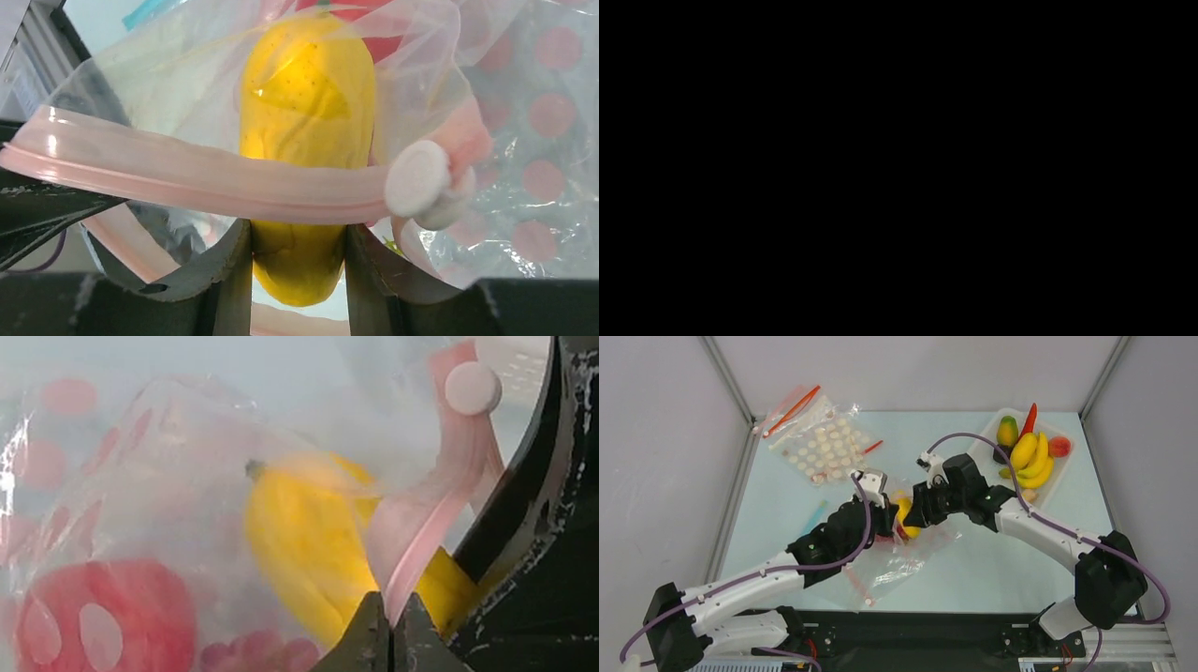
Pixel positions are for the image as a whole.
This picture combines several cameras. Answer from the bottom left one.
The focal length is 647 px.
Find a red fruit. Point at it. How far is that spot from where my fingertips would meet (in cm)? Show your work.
Where the fingertips would meet: at (389, 595), depth ≈ 14.9 cm
Red fruit: at (104, 625), depth ≈ 29.7 cm
Ahead = object depth - fingertip depth = 29.7 - 14.9 = 14.8 cm
Right of the fingertips ≈ -13.4 cm
Down from the fingertips ≈ 3.2 cm
Total distance = √(ahead² + right² + down²) = √(14.8² + (-13.4)² + 3.2²) = 20.2 cm
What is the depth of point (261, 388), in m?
0.399
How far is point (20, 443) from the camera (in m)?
0.349
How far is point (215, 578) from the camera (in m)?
0.328
